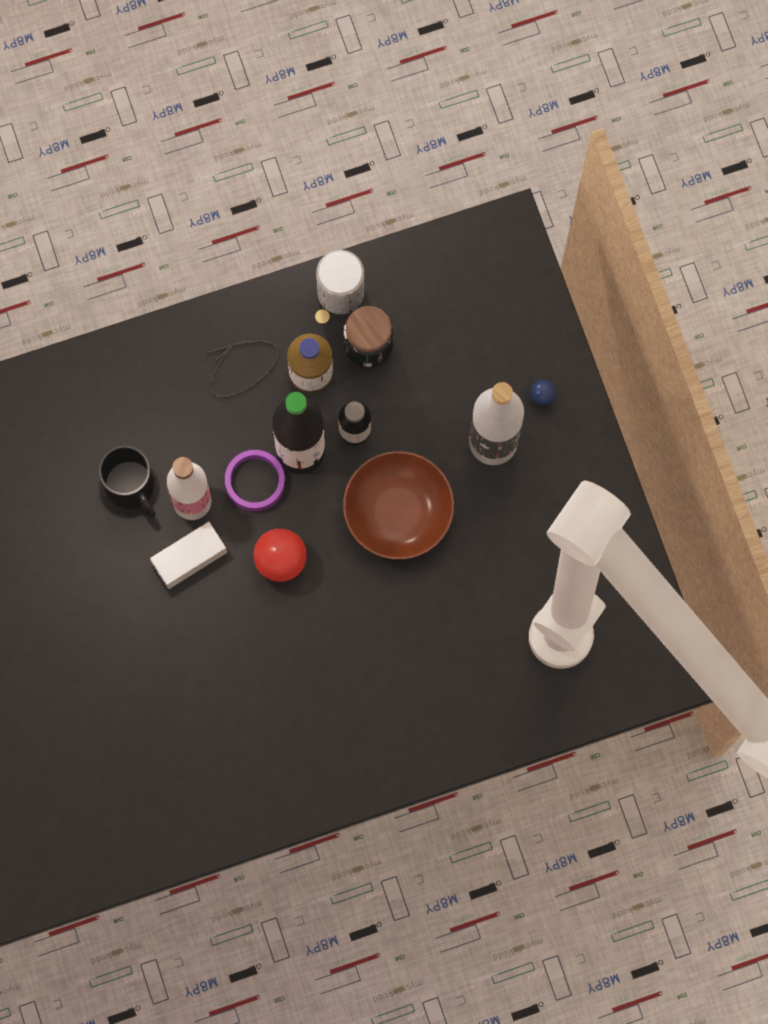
| range to the can @ (340, 282) (cm) | 437 |
| shallower of the ball @ (543, 392) and the spot at (216, 42) | ball @ (543, 392) |
| the bottle @ (188, 489) depth (from camera) (cm) | 424 |
| the spot at (545, 805) vs the spot at (174, 798) nearer | spot at (174, 798) |
| viewer distance to the spot at (343, 303) (cm) | 442 |
| distance the ball @ (543, 392) to the bottle @ (188, 489) (cm) | 59 |
| more remote of the spot at (430, 901) and the spot at (345, 755) | spot at (430, 901) |
